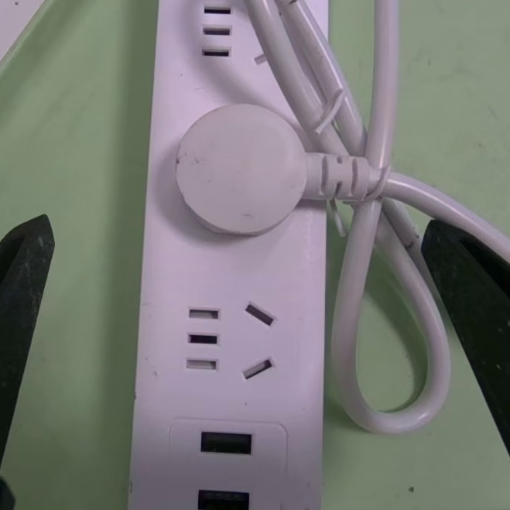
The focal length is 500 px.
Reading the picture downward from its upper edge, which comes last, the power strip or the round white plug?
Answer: The power strip
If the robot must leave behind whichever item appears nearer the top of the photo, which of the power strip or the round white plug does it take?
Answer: The power strip
